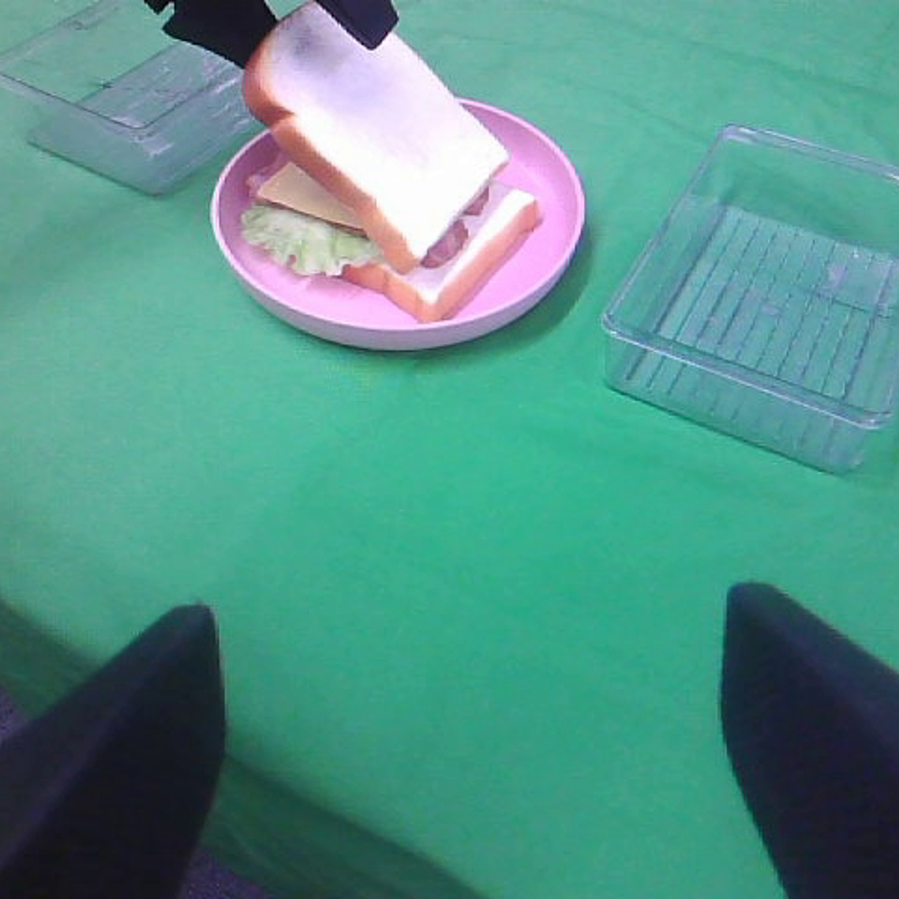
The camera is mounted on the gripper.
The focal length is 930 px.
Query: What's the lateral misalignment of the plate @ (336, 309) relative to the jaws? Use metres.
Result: Left 0.056 metres.
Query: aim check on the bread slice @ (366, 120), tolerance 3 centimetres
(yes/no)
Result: No.
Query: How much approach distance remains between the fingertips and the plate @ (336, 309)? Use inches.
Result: About 14.9 inches.
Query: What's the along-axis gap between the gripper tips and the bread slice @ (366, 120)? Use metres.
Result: About 0.389 metres.
